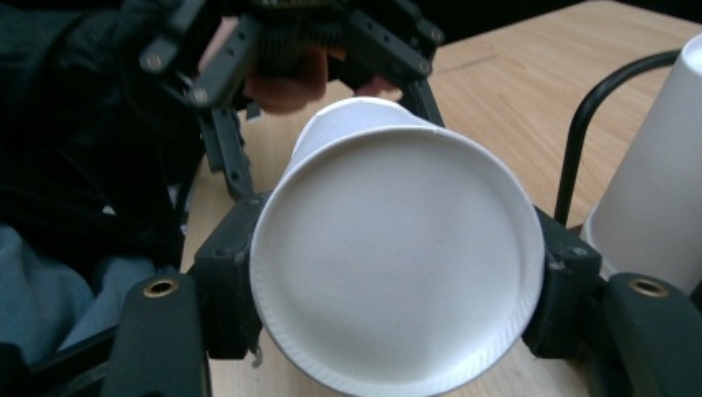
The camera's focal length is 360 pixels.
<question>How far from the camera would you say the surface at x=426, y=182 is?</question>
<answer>about 6.7 cm</answer>
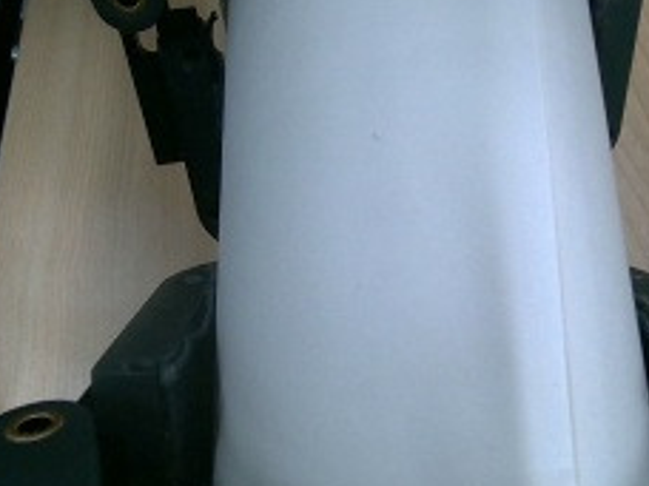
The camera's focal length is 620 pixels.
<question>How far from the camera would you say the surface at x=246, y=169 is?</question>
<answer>about 7.9 cm</answer>
